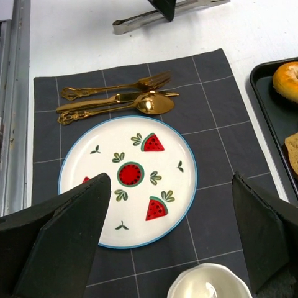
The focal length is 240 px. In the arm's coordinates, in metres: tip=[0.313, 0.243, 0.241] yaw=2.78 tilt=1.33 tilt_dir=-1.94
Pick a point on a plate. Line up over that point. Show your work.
Plate: pixel (82, 156)
Spot straight below the gripper: (173, 227)
Gap right in the image: about -0.148 m
Gap up in the image: about 0.110 m
Image right, in the arm's axes = (cos(yaw), sin(yaw)) = (cos(2.78), sin(2.78)) = (-0.935, 0.354)
Image up, in the arm's axes = (-sin(yaw), cos(yaw)) = (-0.354, -0.935)
Move = gap right * image right + gap up * image up = -0.148 * (-0.935, 0.354) + 0.110 * (-0.354, -0.935) = (0.099, -0.155) m
New position = tip + move = (0.313, 0.243) + (0.099, -0.155) = (0.412, 0.088) m
Distance to move = sqrt(0.099^2 + (-0.155)^2) = 0.184 m
Lined up before moving (within 0.02 m)? 0.184 >= 0.02, so no
